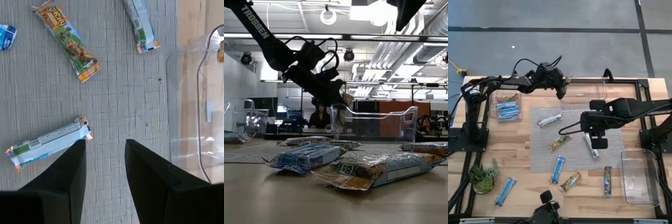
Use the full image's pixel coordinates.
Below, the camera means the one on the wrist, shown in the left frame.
For alignment with the silver bar @ (49, 142), what lateral step should the arm take? Answer in cm.
Answer:
Something like 6.8 cm to the left.
Quick check: fingertips to the silver bar @ (49, 142), along the approach axis, how far? Answer in cm.
Answer:
18.0 cm ahead.
